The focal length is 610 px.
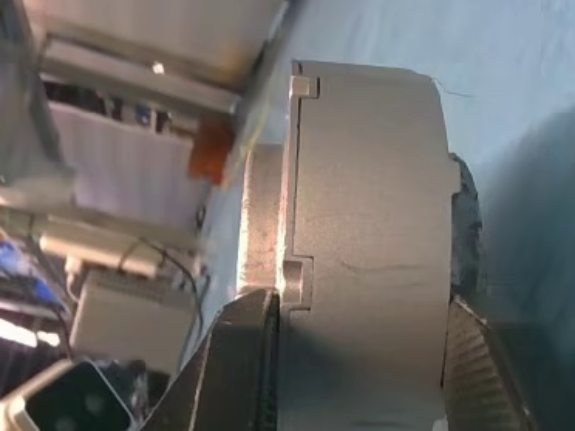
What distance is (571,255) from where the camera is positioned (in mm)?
136

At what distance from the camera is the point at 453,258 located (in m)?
0.09

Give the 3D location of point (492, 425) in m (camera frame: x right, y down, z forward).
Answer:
(0.024, 0.025, 0.071)

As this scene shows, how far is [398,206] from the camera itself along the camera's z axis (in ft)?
0.30

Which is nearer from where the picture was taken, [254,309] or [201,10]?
[254,309]

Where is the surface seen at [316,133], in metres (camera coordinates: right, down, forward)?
(0.005, -0.013, 0.100)

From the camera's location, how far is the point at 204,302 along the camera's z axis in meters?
0.86

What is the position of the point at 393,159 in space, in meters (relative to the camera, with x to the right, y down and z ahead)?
(0.017, -0.009, 0.097)

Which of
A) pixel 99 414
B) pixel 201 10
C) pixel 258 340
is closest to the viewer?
pixel 258 340

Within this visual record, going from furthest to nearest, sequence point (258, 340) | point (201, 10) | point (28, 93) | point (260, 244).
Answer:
1. point (28, 93)
2. point (201, 10)
3. point (260, 244)
4. point (258, 340)

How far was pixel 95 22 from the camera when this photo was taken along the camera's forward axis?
0.95 metres

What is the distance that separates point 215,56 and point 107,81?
0.634ft

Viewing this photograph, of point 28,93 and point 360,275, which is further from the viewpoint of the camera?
point 28,93

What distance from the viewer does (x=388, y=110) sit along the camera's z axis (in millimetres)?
103

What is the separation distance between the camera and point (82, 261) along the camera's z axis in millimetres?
1007

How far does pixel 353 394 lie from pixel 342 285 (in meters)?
0.02

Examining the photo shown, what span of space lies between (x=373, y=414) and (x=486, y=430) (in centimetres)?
2.4

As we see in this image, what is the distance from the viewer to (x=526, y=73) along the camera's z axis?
17.9 cm

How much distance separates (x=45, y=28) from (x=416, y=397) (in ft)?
3.37

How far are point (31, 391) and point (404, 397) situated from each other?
20.9cm

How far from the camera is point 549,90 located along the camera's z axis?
164 mm

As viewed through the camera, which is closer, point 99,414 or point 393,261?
point 393,261
